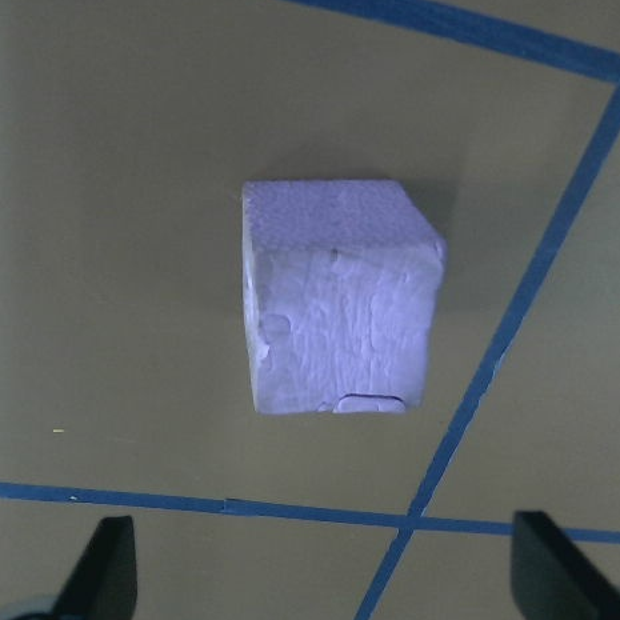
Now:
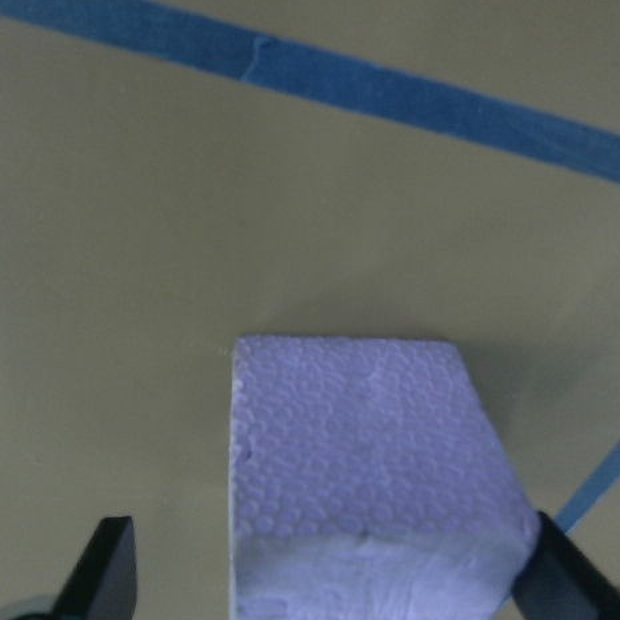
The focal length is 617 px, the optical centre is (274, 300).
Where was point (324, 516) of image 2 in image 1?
[309, 243]
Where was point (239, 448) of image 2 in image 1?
[251, 224]
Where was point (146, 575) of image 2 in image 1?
[183, 408]
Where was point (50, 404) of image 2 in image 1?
[112, 248]
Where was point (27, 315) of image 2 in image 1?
[98, 172]
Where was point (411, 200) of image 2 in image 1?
[355, 69]
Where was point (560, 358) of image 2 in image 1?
[474, 191]
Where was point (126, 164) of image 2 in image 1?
[165, 51]
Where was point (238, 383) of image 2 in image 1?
[247, 200]
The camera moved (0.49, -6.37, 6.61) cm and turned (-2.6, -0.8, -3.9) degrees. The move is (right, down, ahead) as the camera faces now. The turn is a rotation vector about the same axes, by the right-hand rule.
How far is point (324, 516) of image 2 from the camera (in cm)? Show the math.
Same point in image 1: (309, 243)
Lens distortion: small
With the camera's turn undone = (309, 243) rotated by (2.6, 0.8, 3.9) degrees = (323, 217)
Disparity in y = 217 - 516 = -299 px
Pixels from centre = 217 - 300 = -83 px
Depth = (focal length × move down - pixels from centre × move ahead) / disparity = (617 × (-6.37) - (-83) × 6.61) / (-299) = (-3930.29 - (-548.63)) / (-299) = -3381.66 / (-299) = 11.3 cm
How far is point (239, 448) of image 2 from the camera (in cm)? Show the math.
Same point in image 1: (251, 224)
Lens distortion: small
With the camera's turn undone = (251, 224) rotated by (2.6, 0.8, 3.9) degrees = (266, 194)
Disparity in y = 194 - 448 = -254 px
Pixels from centre = 194 - 300 = -106 px
Depth = (focal length × move down - pixels from centre × move ahead) / disparity = (617 × (-6.37) - (-106) × 6.61) / (-254) = (-3930.29 - (-700.66)) / (-254) = -3229.63 / (-254) = 12.7 cm
